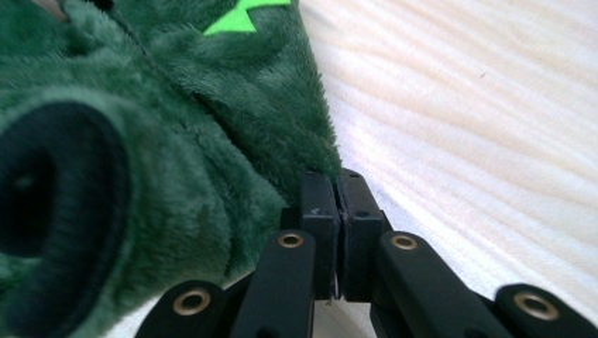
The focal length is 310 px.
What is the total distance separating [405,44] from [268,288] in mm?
138

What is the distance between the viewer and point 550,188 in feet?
0.384

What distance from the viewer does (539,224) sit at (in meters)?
0.112

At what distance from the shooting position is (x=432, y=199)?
0.118 meters

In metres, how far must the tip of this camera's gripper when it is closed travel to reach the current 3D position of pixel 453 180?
0.053

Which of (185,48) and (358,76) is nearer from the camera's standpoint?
(185,48)

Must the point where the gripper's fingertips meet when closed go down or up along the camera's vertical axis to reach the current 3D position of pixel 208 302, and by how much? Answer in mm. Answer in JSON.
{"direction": "down", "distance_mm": 18}

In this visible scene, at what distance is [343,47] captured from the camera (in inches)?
5.89

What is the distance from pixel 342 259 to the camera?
3.01 inches

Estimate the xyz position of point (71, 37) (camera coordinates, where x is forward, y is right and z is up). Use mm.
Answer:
(133, -99, 57)

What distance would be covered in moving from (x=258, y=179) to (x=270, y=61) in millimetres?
42

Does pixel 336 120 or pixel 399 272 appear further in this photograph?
pixel 336 120

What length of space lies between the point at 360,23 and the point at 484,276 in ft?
0.416

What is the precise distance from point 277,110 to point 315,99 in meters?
0.013

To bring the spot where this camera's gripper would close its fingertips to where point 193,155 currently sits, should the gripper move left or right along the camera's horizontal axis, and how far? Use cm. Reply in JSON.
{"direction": "left", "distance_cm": 4.2}

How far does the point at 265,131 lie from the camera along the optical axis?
0.098 metres

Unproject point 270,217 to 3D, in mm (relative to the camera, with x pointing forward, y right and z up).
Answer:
(94, -9, -15)

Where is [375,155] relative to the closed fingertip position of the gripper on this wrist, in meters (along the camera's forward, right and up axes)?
(0.014, 0.023, 0.012)

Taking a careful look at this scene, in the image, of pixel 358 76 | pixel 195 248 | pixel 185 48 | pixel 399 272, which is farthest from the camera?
pixel 358 76

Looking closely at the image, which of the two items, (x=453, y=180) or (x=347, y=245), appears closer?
(x=347, y=245)

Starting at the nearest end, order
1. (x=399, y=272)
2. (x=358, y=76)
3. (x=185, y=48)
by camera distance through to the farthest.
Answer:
(x=399, y=272), (x=185, y=48), (x=358, y=76)

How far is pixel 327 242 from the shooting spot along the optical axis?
74 mm

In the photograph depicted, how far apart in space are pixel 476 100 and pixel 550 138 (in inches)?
1.28

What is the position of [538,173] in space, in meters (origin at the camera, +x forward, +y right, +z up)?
(0.120, 0.094, -0.002)

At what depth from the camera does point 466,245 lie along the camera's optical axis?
11.1 cm

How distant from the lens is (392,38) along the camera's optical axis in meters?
0.150
